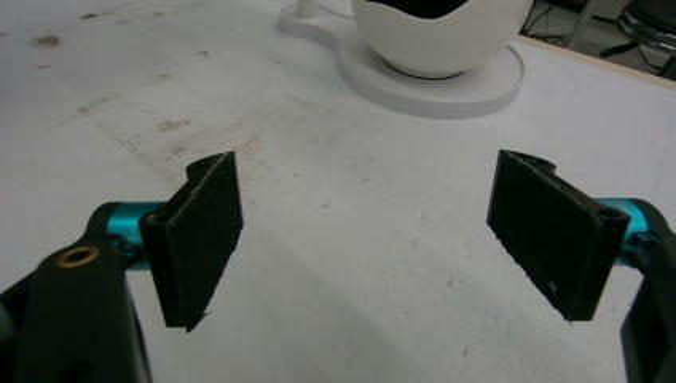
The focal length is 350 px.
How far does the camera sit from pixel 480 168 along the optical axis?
9.06 inches

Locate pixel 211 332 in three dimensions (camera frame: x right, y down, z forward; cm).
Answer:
(-5.5, 6.2, 15.1)

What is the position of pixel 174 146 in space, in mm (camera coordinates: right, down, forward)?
(-112, -31, 237)

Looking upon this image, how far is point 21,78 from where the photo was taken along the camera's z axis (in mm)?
291

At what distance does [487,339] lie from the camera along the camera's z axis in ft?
0.502

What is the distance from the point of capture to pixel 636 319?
6.6cm

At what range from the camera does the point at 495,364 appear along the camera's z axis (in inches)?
5.73

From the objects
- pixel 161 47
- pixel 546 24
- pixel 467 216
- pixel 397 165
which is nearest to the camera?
pixel 467 216

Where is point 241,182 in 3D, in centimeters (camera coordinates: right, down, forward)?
(-5.9, -0.5, 21.5)

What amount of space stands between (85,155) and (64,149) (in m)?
0.018

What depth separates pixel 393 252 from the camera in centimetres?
18.3

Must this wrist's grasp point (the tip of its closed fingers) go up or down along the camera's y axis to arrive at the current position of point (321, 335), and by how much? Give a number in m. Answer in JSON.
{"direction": "down", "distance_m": 0.057}

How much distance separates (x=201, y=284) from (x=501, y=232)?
0.289ft

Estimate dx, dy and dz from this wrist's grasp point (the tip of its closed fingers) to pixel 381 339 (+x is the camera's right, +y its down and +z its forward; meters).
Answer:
(0.011, 0.058, 0.039)

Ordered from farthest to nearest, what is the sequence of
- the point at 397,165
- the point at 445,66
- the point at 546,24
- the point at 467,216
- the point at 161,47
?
the point at 546,24 > the point at 161,47 > the point at 445,66 > the point at 397,165 > the point at 467,216

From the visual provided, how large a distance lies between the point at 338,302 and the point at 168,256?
4.15 inches

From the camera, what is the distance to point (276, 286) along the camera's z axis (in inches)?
6.60

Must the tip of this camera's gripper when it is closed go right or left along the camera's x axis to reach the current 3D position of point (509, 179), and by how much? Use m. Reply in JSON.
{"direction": "right", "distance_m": 0.041}

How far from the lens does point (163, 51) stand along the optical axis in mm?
333

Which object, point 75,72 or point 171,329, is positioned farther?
point 75,72

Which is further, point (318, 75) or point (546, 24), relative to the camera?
point (546, 24)

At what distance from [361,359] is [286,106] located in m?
0.195

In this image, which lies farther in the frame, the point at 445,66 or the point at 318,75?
the point at 318,75

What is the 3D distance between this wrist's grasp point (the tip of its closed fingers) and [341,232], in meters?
0.081

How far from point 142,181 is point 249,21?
0.255 metres

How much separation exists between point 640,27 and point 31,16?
1.149 metres

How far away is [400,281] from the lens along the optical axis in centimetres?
17.1
